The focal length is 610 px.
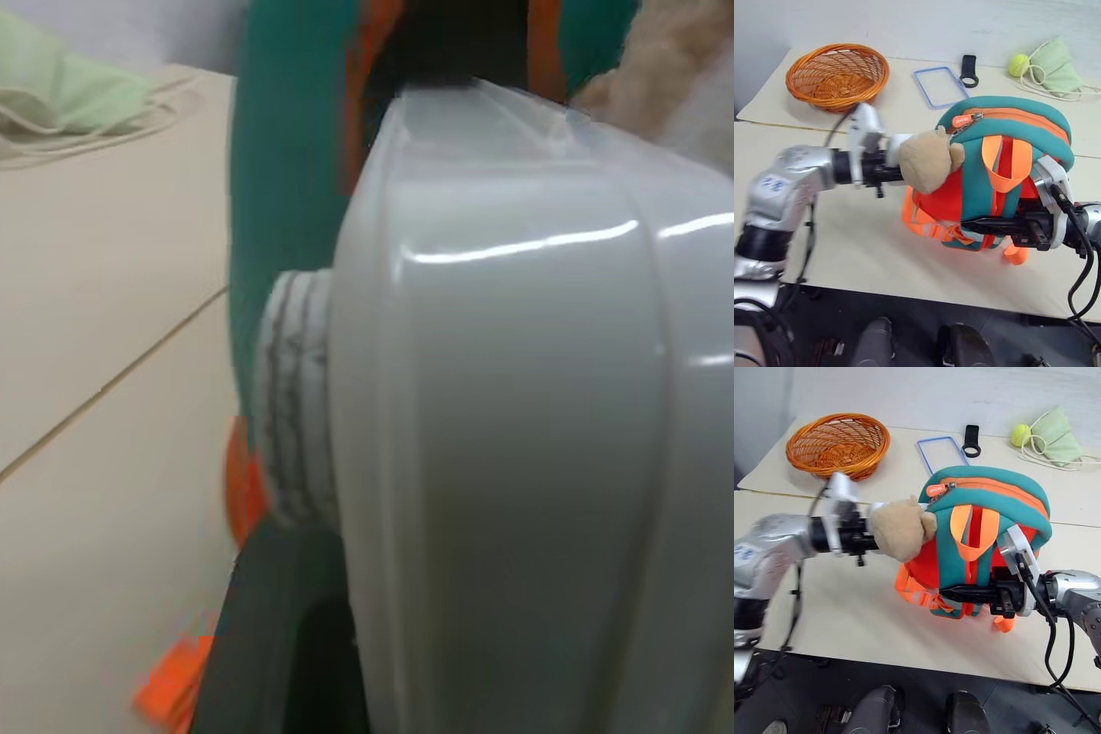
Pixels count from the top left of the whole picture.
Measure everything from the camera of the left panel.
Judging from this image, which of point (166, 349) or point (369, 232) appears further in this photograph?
point (166, 349)

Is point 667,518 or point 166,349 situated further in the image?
point 166,349

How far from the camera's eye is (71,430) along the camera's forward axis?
286 millimetres

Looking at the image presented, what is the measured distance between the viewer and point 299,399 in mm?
58

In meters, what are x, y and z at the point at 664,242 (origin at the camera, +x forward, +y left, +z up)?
(0.056, -0.028, 0.012)

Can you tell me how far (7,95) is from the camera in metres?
0.549

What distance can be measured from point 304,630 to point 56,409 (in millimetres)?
275

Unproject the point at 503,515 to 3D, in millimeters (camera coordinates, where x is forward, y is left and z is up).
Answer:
(52, -12, -13)

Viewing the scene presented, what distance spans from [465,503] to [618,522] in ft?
0.045

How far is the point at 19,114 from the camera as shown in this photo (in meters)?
0.559

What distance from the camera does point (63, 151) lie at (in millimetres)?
519

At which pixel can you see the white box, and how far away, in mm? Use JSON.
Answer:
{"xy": [578, 461], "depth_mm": 51}

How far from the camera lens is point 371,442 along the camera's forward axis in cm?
5.5

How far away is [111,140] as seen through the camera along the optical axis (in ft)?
1.775

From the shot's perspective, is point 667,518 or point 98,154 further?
point 98,154

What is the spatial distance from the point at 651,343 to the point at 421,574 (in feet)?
0.096

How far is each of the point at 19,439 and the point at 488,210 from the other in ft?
0.935

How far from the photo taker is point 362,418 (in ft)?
0.180
